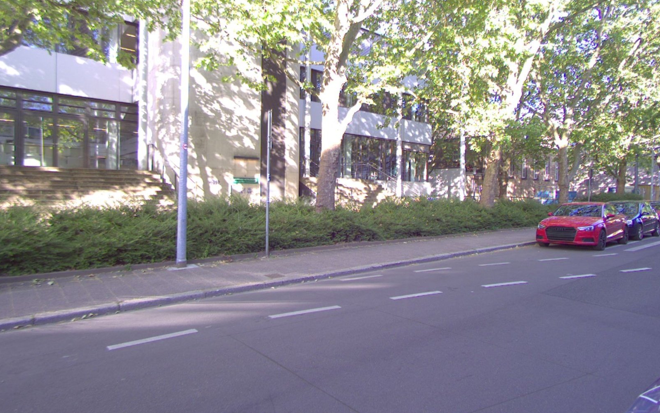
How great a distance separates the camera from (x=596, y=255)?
10725 millimetres

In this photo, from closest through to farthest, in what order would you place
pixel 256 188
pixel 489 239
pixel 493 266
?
pixel 493 266
pixel 489 239
pixel 256 188

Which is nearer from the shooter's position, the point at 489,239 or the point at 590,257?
the point at 590,257

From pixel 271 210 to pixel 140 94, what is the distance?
885 centimetres

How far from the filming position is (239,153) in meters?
17.7

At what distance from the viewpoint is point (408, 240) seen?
40.9 feet

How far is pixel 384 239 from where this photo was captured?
12008 mm

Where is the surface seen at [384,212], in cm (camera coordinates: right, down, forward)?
(175, 17, 1335)

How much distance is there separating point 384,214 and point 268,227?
4917mm

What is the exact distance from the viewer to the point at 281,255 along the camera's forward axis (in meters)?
9.49

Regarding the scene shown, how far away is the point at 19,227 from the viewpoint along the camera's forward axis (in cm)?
689

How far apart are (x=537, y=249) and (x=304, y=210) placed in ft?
22.6

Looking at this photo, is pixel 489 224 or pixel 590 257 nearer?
pixel 590 257

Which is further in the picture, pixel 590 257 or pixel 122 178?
pixel 122 178

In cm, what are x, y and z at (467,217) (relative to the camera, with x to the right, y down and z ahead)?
(520, 38, 1557)

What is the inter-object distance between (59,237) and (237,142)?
10.7 metres

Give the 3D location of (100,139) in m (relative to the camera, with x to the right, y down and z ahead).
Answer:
(-12.53, -3.53, 22.12)

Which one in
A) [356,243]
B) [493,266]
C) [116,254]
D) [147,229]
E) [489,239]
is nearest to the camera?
[116,254]

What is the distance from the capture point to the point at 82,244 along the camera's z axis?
7374 mm

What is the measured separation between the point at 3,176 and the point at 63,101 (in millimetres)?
10860

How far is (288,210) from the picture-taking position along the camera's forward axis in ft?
36.2

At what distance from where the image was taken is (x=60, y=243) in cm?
729

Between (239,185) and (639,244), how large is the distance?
1467 cm
